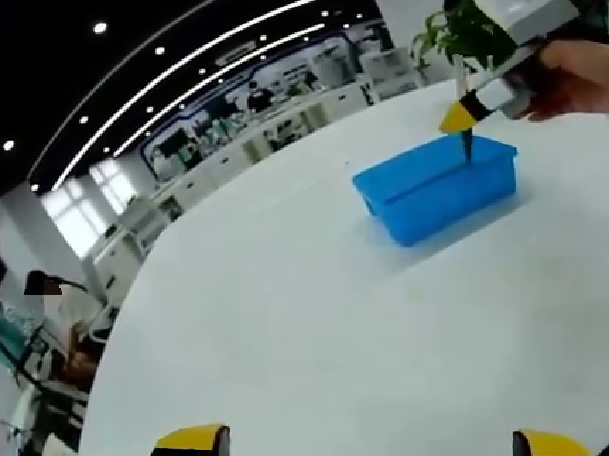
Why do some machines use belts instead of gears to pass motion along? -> Belts run quietly, need no lubrication and can link shafts that are far apart.
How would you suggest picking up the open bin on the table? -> Grip it by the rim.
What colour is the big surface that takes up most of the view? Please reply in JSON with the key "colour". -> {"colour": "white"}
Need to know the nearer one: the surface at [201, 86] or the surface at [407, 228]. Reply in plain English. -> Closer: the surface at [407, 228]
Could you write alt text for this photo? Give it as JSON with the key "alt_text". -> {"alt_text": "Tilted view across a white table in a busy office, where a hand holds a device with a yellow tip over a blue bin."}
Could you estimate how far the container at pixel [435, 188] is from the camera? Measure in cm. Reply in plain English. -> Maybe 25.9 centimetres.
